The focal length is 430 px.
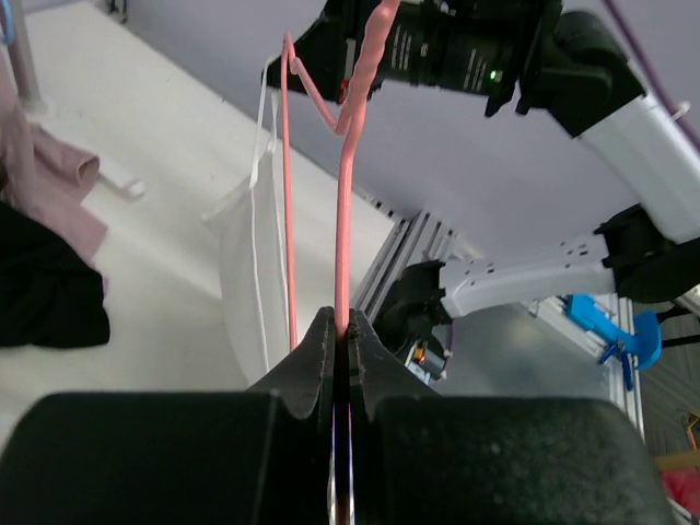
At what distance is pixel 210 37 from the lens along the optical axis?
2.669 ft

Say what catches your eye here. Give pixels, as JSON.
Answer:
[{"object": "pink wire", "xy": [341, 230]}]

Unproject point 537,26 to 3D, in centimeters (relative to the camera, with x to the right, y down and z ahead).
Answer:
(12.8, -16.5, 29.0)

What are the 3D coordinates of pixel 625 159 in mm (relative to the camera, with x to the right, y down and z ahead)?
(226, -89, 349)

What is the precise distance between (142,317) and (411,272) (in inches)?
13.73

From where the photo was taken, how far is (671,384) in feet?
7.85

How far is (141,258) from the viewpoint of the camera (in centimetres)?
55.8

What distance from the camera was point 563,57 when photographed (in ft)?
0.97

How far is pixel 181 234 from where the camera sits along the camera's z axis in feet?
1.98

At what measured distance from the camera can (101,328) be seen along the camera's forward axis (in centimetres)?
47.7

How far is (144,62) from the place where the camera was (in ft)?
2.48

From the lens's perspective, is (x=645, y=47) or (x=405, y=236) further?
(x=405, y=236)

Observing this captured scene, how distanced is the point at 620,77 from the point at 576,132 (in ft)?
0.15

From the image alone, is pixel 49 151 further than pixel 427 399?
Yes

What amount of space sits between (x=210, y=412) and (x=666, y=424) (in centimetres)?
278.5

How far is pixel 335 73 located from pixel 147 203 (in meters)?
0.38

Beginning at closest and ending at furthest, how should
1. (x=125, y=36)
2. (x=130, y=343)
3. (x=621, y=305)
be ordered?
1. (x=130, y=343)
2. (x=125, y=36)
3. (x=621, y=305)

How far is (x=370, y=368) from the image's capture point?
0.09 meters
